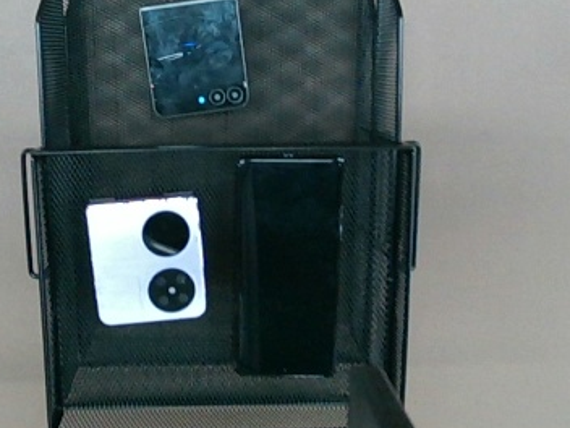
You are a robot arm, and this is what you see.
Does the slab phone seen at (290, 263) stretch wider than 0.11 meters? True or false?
False.
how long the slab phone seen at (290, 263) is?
Probably 156 millimeters.
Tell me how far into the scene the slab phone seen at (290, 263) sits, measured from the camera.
430 millimeters, roughly.
